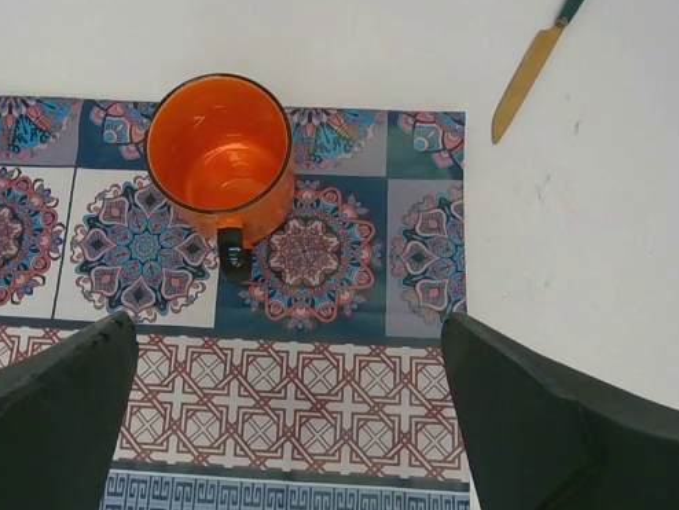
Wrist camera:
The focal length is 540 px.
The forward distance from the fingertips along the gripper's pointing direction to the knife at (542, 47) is 0.309 m.
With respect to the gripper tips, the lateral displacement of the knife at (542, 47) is 0.193 m to the right.
